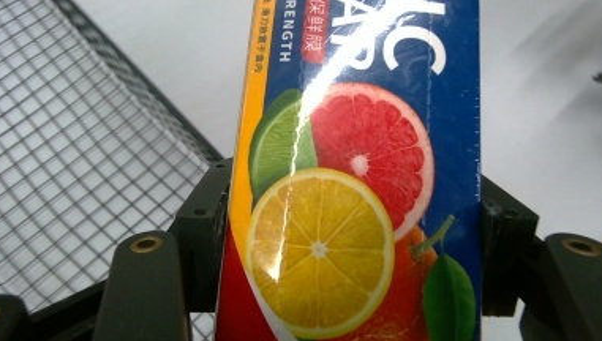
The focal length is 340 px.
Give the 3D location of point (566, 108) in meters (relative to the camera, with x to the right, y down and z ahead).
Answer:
(0.233, -0.055, 0.298)

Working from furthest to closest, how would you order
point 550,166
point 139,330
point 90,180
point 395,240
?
point 550,166 > point 90,180 > point 395,240 > point 139,330

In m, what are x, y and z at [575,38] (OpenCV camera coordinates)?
(0.257, -0.124, 0.319)

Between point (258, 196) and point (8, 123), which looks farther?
point (8, 123)

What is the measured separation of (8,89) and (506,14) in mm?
431

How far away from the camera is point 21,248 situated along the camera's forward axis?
0.772 feet

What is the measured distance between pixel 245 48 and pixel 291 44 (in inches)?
8.91

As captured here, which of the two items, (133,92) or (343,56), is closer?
(343,56)

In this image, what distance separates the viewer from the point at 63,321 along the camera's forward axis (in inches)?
2.47

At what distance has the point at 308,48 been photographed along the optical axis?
7.9cm

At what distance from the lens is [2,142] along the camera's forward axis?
25.5cm

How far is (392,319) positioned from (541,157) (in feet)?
0.94

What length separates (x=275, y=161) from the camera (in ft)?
0.24

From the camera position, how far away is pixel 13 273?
23.1 cm

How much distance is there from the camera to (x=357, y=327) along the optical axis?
0.217ft

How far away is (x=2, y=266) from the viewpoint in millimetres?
231

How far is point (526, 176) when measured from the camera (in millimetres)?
278

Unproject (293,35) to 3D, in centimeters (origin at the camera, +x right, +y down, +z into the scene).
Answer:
(-0.2, -3.1, 8.0)

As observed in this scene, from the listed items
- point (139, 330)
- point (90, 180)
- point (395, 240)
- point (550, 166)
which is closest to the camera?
point (139, 330)

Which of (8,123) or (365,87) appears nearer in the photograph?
(365,87)

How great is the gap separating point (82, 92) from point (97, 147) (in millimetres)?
49

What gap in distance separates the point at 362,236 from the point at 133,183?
0.23m

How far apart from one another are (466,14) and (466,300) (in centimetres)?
6.4
